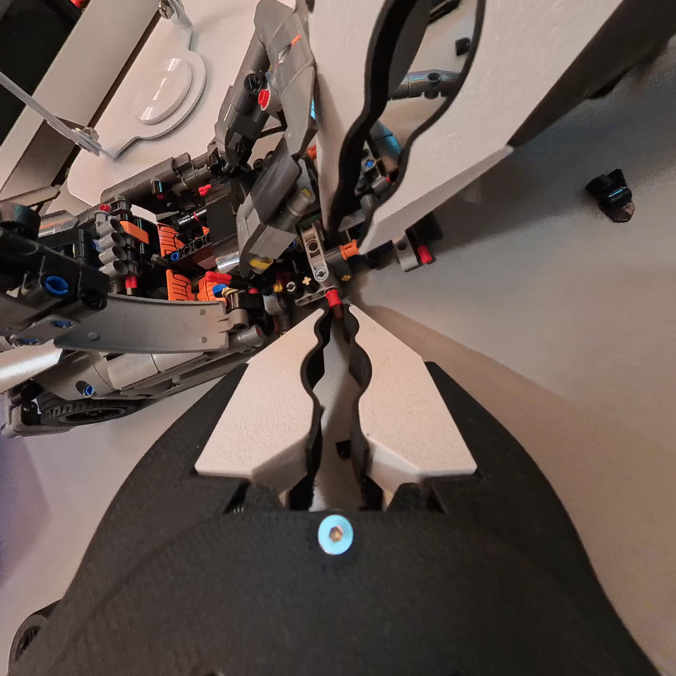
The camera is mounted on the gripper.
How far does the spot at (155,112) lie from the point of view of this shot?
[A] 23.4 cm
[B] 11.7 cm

[A] 23.4 cm

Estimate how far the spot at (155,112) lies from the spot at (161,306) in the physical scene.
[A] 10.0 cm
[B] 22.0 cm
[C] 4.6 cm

[B] 22.0 cm

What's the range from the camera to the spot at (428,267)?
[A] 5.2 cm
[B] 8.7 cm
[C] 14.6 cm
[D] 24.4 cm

[C] 14.6 cm

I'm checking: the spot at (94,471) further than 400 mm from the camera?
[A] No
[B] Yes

[A] No

